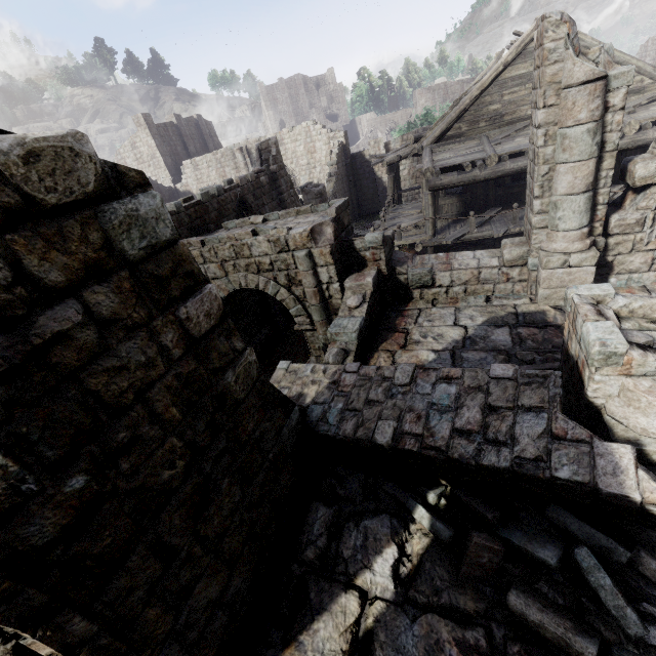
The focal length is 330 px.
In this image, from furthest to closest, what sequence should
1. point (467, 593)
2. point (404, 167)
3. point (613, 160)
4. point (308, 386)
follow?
point (404, 167) > point (613, 160) > point (308, 386) > point (467, 593)

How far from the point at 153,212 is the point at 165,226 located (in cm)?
15

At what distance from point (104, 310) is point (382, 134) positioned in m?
81.7

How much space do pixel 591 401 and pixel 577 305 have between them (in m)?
1.14

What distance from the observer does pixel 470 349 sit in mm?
7039

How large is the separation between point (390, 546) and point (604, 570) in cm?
218

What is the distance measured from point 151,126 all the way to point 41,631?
1663 inches

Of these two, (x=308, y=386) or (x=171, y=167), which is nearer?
(x=308, y=386)

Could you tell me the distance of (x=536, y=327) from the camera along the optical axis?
280 inches

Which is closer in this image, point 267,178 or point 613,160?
point 613,160

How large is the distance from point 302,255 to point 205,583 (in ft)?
22.4

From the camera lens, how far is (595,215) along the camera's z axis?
685cm

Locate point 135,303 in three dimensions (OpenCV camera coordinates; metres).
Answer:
(-1.56, -0.20, 2.66)

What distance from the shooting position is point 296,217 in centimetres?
980

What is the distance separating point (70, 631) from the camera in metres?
2.17

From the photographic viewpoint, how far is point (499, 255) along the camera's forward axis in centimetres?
846

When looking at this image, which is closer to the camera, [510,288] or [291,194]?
[510,288]

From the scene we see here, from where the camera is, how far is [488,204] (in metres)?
14.5

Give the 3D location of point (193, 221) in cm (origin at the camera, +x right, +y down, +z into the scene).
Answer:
(-472, -371, 1148)

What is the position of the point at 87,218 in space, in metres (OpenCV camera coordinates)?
(-1.72, -0.78, 2.34)

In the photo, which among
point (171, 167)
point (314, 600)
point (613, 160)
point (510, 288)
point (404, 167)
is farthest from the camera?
point (171, 167)

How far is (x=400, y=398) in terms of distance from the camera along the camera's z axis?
185 inches

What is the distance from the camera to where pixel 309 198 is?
895 inches
